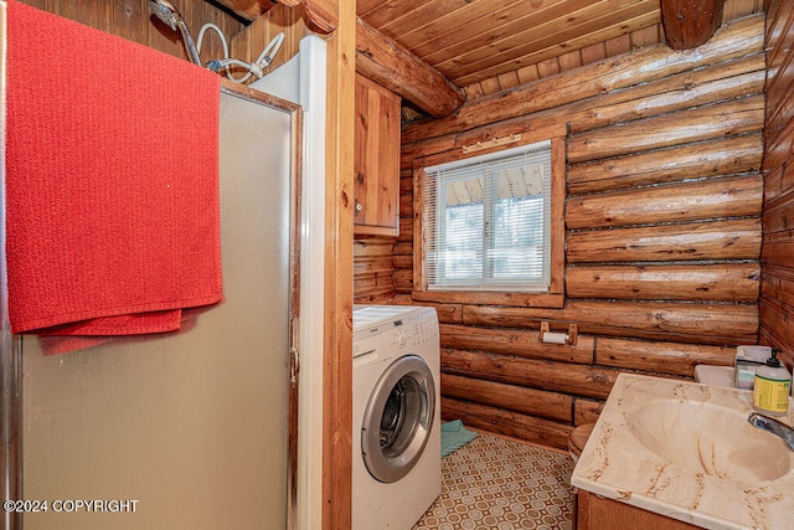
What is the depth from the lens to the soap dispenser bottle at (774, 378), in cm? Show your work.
Edges: (774, 348), (770, 416)
Physical size across the line of sight ≈ 19.6 cm
Size in the image = sqrt((774 - 770)^2 + (416 - 348)^2) = 68 px
Focal length ≈ 370 px
Depth = focal length * physical size / size in the image = 370 * 19.6 / 68 = 106.6 cm
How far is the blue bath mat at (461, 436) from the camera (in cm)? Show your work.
Edges: (446, 421), (446, 457)
Physical size across the line of sight ≈ 25.1 cm
Size in the image = 457 - 421 = 36 px
Depth = focal length * physical size / size in the image = 370 * 25.1 / 36 = 258.0 cm
